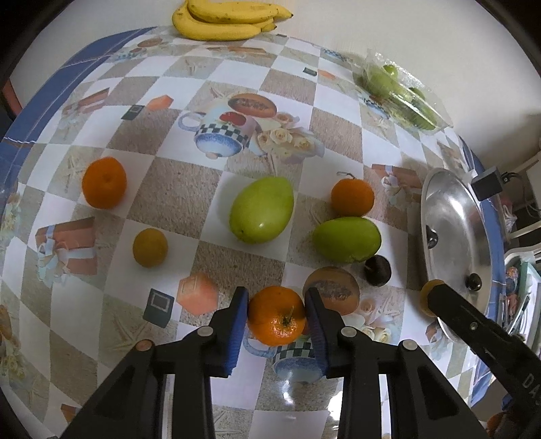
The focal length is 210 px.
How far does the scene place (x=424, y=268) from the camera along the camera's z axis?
163mm

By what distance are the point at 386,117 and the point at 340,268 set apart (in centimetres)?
25.3

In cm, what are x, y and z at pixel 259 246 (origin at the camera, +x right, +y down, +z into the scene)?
(-1.1, 0.7, 15.4)

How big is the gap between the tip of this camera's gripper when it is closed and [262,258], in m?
0.031

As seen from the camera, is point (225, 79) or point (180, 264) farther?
point (225, 79)

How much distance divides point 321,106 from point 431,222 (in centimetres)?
20.0

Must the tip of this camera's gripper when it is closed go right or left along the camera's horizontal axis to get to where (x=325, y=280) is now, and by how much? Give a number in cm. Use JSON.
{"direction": "right", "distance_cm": 4.1}

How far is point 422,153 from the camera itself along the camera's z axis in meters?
0.248

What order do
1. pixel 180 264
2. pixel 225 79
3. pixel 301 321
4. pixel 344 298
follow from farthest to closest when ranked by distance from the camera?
pixel 225 79 > pixel 344 298 > pixel 180 264 > pixel 301 321

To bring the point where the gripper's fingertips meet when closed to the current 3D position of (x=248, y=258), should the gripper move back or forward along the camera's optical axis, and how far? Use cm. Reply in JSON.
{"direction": "forward", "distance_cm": 2.0}

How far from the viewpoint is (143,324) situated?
119 mm

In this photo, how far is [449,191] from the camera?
224mm

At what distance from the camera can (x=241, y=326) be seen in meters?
0.095

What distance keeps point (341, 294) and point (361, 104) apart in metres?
0.258

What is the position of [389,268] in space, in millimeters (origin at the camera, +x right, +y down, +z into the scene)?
(97, 26, 155)

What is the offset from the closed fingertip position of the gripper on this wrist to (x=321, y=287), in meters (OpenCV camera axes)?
(0.037, 0.004, 0.027)

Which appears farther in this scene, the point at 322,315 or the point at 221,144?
the point at 221,144

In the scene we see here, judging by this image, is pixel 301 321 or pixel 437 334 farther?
pixel 437 334

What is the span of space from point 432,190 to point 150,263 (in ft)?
1.041

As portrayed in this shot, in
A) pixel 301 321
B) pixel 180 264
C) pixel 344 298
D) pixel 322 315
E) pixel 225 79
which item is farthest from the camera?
pixel 225 79

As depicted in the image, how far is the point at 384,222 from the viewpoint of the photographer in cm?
19.0

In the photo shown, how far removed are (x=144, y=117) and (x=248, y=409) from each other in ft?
0.934

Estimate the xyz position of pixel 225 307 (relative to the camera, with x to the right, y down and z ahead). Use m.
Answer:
(-0.034, 0.048, 0.137)

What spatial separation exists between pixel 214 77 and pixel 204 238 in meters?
0.200

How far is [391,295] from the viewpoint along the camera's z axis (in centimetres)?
17.1

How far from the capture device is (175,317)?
4.97 inches

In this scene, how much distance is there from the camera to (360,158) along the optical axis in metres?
0.202
